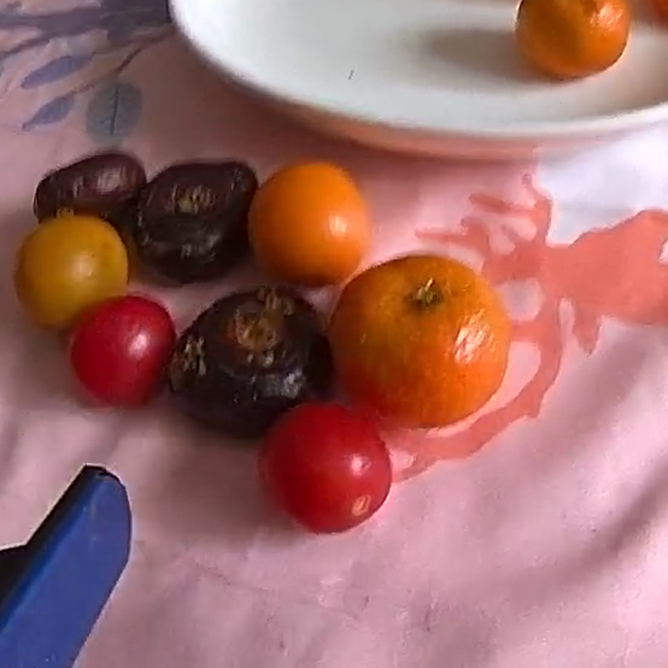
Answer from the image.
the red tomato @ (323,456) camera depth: 16.4 centimeters
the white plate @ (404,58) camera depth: 27.8 centimeters
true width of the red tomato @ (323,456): 3.1 centimeters
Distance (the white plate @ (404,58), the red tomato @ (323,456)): 16.9 centimeters
